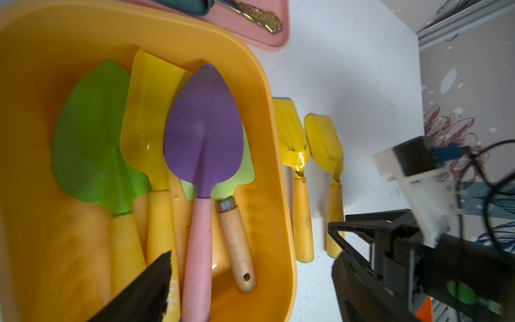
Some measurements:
Query: Where the purple shovel at 204,129 is the reference, is the yellow shovel at 294,144 right or left of it in the photo?
1. left 2. right
Result: 2.
Query: Is the gap between the gripper fingertips and the pink tray at 222,17 at most 18 in, measured in a straight line?
1. Yes 2. No
Result: 1.
Query: Advancing 2 in: do the gripper fingertips stop short of the purple shovel at 204,129?
1. No 2. Yes
Result: 2.
Query: Going by the picture alone, is the purple shovel at 204,129 up or down from the pink tray at 222,17? Pick one.
1. down 2. up
Result: 1.
